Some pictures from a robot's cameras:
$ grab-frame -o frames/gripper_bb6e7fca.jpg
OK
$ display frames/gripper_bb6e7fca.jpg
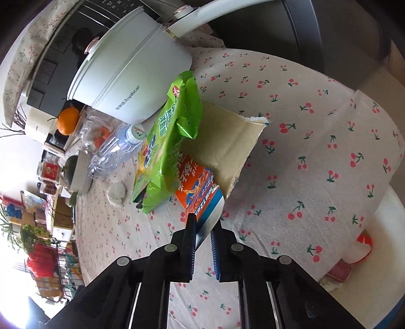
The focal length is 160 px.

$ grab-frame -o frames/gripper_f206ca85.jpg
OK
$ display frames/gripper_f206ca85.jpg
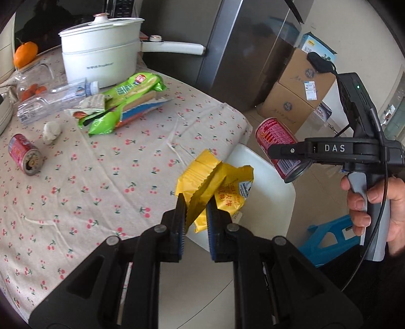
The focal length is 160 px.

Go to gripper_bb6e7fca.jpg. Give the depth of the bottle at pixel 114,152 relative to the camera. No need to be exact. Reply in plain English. Roughly 27cm.
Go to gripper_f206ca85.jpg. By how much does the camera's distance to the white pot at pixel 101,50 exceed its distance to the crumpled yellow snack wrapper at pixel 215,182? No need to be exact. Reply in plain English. Roughly 12cm farther from the camera.
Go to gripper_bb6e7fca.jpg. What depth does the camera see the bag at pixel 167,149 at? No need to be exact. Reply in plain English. The bag at pixel 167,149 sits about 13cm away.
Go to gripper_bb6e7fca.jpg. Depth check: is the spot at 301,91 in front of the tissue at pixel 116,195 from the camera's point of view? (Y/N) Y.
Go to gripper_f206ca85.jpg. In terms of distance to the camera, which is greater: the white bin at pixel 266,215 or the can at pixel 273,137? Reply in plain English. The white bin sits farther back.
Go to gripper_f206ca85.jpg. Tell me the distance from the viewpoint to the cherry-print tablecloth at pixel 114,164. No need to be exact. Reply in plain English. About 22cm.
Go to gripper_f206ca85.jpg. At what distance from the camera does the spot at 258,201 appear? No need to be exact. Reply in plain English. The depth is 45cm.
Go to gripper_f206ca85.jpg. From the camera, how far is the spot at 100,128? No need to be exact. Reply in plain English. 23cm from the camera.
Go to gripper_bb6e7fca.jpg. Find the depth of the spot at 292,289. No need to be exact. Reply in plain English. Its depth is about 5cm.
